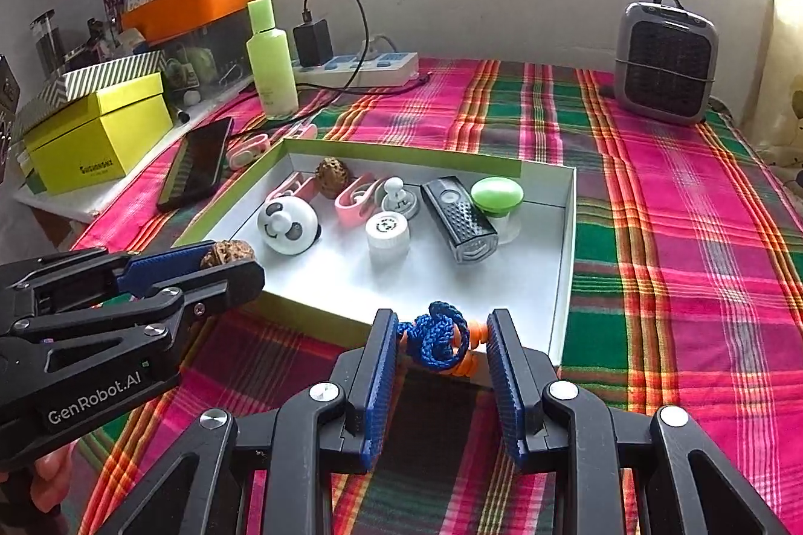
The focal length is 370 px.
**Considering only the white cap @ <385, 229> and the walnut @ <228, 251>, is the white cap @ <385, 229> in the background or the foreground?**
the background

**To drag the white cap @ <385, 229> away from the walnut, should I pull it rightward in the picture?**
yes

**Suppose a robot must pull the walnut, not push it, so it ends up further off-centre in the image. Which side of the walnut should the gripper hold, left or right?**
left

